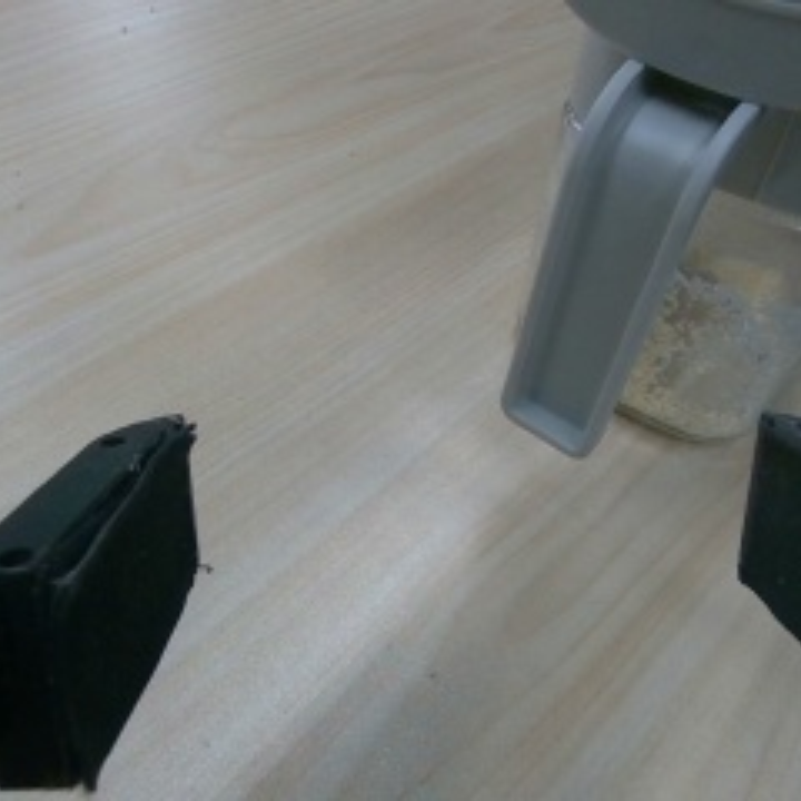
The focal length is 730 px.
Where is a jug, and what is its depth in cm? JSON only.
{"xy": [769, 125], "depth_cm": 12.0}
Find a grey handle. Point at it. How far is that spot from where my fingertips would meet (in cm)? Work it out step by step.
Where the fingertips would meet: pixel (479, 442), depth ≈ 11.2 cm
Grey handle: pixel (662, 135), depth ≈ 11.4 cm
Forward = object depth − fingertip depth = 11.4 − 11.2 = 0.2 cm
Right of the fingertips ≈ 2.9 cm
Down from the fingertips ≈ -4.9 cm
Distance = √(forward² + right² + down²) = √(0.2² + 2.9² + (-4.9)²) = 5.7 cm
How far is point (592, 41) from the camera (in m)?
0.139
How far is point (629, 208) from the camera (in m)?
0.119
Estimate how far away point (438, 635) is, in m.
0.144
